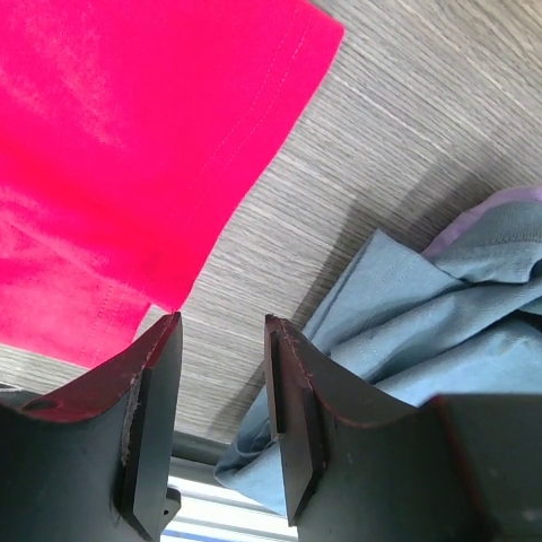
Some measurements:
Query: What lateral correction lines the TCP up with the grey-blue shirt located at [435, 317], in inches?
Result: 3.8 inches right.
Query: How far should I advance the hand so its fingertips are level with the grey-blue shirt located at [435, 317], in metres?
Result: About 0.032 metres.
